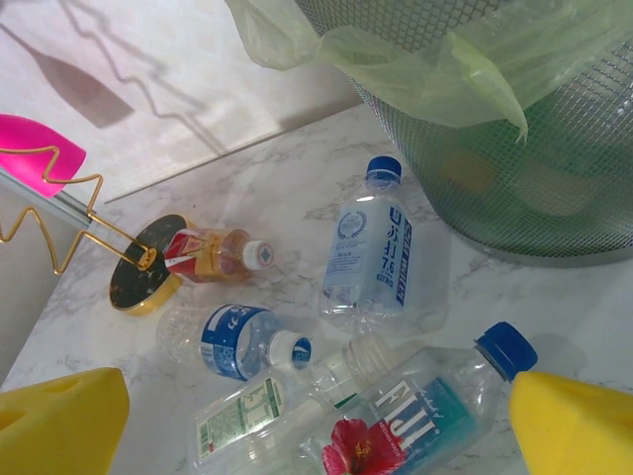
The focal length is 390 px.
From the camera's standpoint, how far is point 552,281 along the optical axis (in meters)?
0.268

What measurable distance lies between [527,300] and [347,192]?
216mm

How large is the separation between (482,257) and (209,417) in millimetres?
242

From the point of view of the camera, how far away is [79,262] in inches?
27.99

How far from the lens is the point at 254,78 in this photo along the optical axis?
0.507 m

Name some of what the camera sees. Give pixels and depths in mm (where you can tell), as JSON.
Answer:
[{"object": "blue-labelled bottle", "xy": [242, 336], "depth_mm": 312}, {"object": "blue-capped clear bottle", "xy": [366, 247]}, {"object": "FIJI bottle", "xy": [425, 416], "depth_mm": 215}, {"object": "thin liner", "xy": [415, 59], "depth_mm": 141}, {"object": "white label", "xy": [257, 416], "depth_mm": 266}, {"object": "amber bottle", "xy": [213, 252], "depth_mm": 406}]

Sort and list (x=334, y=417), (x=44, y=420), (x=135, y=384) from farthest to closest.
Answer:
(x=135, y=384)
(x=334, y=417)
(x=44, y=420)

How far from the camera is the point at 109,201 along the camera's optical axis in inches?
31.29

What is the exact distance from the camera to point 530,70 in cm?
13.2

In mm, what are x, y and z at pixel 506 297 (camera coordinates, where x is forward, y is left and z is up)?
(279, -137, -41)

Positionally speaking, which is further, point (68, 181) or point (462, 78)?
point (68, 181)

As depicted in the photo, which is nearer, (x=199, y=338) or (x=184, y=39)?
(x=199, y=338)

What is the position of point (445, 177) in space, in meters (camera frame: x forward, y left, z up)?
(0.238, -0.079, 0.039)

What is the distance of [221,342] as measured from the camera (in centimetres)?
31.8

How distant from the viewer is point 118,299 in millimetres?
526

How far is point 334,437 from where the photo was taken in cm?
23.5

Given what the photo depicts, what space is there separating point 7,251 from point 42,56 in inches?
15.55

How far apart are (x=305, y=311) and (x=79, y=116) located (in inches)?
19.69
